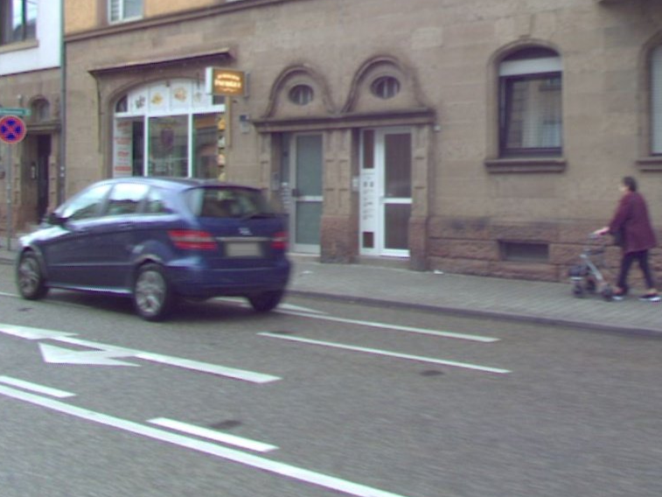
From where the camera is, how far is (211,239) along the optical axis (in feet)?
30.1

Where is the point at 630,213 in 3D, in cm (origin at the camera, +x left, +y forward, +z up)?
(-381, 1079, 42)

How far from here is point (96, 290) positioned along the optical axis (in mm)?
10638

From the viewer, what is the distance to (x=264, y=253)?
29.5ft

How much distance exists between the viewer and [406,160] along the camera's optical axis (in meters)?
16.5

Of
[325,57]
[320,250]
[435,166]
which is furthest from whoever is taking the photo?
[325,57]

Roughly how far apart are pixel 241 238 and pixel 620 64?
6.26 meters

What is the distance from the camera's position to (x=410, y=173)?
14192 millimetres

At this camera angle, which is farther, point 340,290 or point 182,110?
point 182,110

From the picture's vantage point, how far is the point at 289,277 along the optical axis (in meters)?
9.09

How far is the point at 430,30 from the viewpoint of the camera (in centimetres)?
1402

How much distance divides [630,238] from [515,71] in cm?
361

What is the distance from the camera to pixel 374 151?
15.2 m

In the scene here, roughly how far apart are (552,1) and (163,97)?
967 centimetres

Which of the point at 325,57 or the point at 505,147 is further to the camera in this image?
the point at 325,57

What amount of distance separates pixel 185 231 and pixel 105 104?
12.0 m

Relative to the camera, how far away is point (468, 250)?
13684mm

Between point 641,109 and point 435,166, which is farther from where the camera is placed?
point 435,166

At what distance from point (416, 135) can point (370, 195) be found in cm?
156

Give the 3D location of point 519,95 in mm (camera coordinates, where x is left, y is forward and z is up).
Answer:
(-3077, 13894, 2418)

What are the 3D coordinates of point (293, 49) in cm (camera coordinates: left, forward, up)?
(69, 1621, 361)

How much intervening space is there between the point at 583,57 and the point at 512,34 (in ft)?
4.24

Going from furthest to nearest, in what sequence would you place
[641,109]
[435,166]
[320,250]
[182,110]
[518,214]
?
[182,110] → [435,166] → [518,214] → [641,109] → [320,250]
